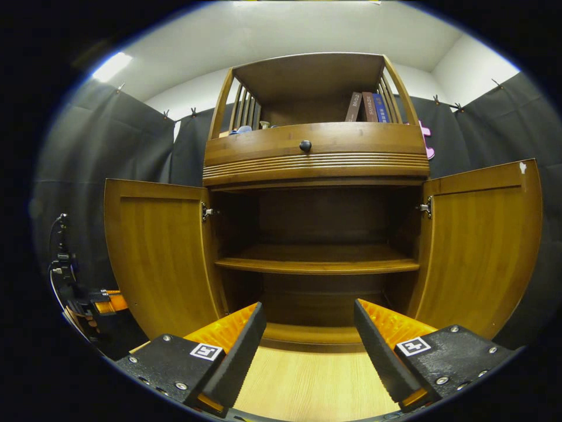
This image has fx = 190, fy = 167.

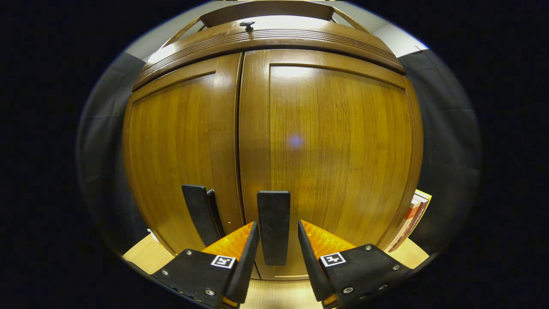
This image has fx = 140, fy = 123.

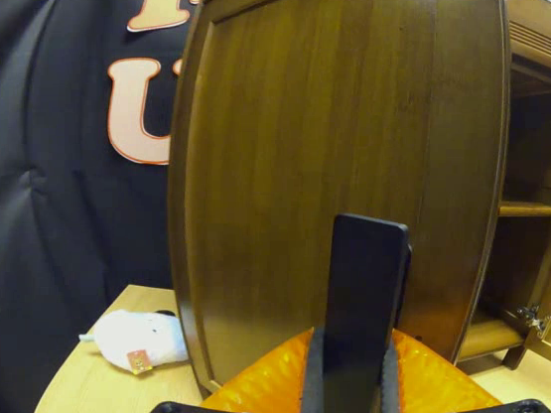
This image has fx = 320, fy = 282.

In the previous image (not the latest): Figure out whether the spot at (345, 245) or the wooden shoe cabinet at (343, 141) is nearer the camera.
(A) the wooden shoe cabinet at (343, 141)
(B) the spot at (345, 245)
B
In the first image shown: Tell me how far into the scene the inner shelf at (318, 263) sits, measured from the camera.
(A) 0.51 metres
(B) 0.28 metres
A
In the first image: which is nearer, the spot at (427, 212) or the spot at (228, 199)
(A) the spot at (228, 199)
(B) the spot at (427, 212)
B
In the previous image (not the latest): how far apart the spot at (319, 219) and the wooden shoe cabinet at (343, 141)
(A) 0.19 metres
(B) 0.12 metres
B
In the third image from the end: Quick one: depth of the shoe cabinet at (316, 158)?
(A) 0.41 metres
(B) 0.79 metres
A
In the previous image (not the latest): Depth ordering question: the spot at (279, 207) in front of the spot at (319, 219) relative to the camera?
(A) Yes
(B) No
A
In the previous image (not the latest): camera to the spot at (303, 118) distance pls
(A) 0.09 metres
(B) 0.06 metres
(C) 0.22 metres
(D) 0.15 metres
D
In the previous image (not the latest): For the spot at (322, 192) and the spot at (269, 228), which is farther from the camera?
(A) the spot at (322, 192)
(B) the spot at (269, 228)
A
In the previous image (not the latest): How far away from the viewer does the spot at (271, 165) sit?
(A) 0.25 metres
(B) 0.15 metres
B
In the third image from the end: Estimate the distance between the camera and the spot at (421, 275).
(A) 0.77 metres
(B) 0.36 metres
B
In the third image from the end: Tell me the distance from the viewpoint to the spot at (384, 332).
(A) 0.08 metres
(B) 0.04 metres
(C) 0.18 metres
A
